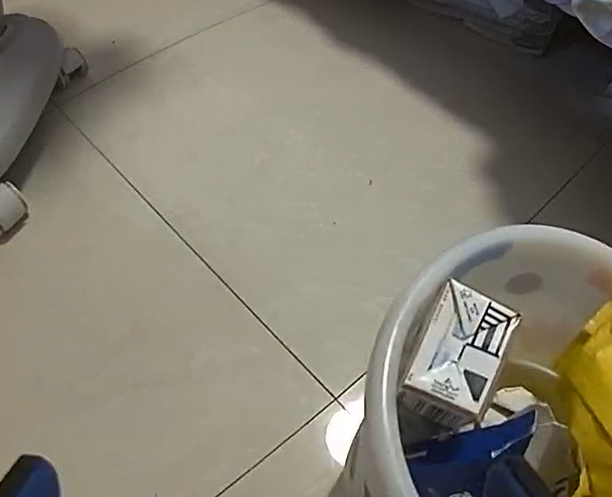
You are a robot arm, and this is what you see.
1. Could you estimate how far the small carton at (461,361) is from the camera (inches)? A rough figure will do.
about 8 inches
2. Next, the distance between the blue packet at (466,469) and the small carton at (461,361). (Unit: inches) A rough figure will do.
about 2 inches
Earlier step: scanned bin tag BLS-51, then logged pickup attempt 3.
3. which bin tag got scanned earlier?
BLS-51
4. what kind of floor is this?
Glossy beige tiles
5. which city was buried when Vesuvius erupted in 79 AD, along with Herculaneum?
Pompeii
6. Is it more than 12 inches from the camera to the spot at pixel (327,476)? (Y/N)
Y
7. How far away from the viewer does the blue packet at (466,469) sit (inches)? A rough figure will do.
about 8 inches
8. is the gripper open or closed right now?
The gripper is open, with its two fingertips well apart.
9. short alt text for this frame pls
Wrist view of a bin on tiled floor
